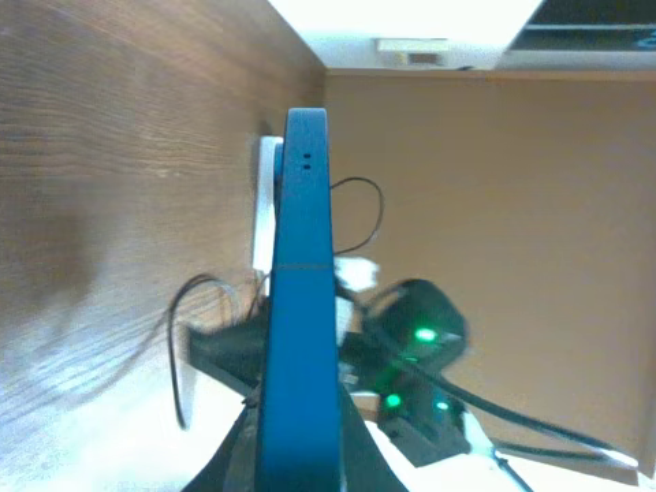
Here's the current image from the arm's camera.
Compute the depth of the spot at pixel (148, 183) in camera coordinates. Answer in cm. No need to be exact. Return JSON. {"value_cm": 40}
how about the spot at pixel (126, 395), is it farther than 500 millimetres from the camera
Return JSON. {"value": false}
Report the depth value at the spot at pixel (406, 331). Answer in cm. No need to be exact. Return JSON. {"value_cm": 36}
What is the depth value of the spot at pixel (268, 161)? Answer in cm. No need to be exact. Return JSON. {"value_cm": 68}
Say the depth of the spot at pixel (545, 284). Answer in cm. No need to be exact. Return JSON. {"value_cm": 97}
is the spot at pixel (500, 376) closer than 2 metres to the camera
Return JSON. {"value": true}
